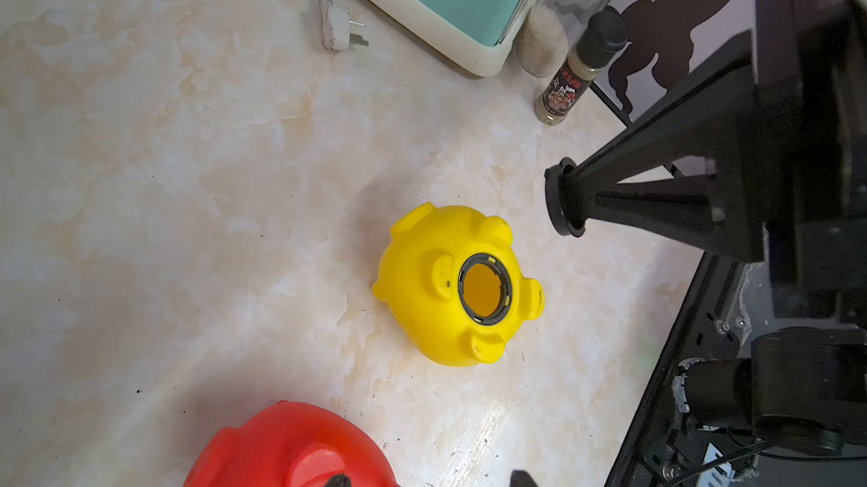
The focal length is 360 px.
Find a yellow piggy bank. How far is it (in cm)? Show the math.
Position in the image: (451, 285)
Endpoints: (406, 215), (506, 342)
Size in the image = √((506 − 406)² + (342 − 215)²) = 162 px
Real size ≈ 10.9 cm
Depth = focal length × real size / size in the image = 360 × 10.9 / 162 = 24.2 cm
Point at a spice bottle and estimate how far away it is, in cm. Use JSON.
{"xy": [604, 36], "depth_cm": 33.1}
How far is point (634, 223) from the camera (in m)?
0.166
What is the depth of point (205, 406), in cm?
25.7
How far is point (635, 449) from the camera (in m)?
0.360
